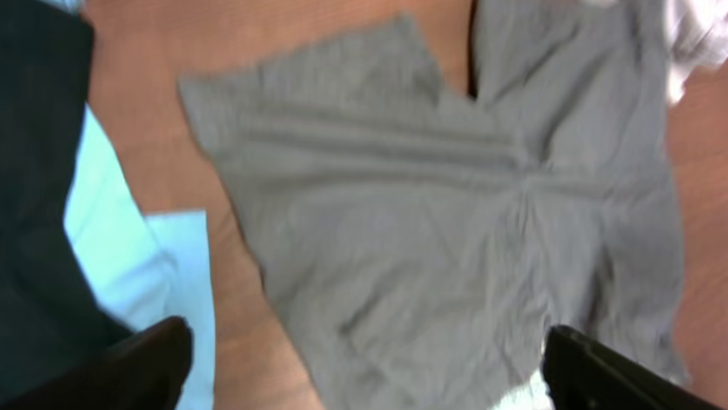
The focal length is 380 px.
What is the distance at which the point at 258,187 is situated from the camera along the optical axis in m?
0.41

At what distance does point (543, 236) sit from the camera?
0.48 m

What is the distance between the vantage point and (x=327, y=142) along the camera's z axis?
427mm

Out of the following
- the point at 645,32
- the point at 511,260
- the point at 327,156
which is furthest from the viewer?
the point at 645,32

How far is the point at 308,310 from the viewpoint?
40.5 centimetres

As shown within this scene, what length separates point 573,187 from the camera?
493 mm

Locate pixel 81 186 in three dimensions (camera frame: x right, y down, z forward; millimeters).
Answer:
(-267, -18, 362)

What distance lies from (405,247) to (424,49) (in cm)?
24.2

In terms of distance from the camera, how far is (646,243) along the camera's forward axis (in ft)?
1.65

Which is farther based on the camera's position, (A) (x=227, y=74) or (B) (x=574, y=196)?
(B) (x=574, y=196)

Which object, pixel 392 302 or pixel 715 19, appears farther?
pixel 715 19

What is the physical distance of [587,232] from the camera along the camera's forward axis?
0.49 m

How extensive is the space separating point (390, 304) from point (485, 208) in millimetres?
164

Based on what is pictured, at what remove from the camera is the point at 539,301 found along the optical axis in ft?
1.53

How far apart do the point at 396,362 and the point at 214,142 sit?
1.008ft

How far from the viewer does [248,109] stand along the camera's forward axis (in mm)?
411

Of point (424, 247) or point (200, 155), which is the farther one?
point (424, 247)

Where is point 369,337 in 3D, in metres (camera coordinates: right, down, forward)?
(0.006, 0.145, 0.417)

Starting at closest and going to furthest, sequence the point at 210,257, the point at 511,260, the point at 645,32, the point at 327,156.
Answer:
the point at 210,257, the point at 327,156, the point at 511,260, the point at 645,32

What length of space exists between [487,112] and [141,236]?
412 millimetres

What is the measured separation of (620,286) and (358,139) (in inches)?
15.23

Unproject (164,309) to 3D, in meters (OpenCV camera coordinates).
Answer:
(-0.191, 0.101, 0.369)

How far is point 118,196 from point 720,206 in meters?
0.79
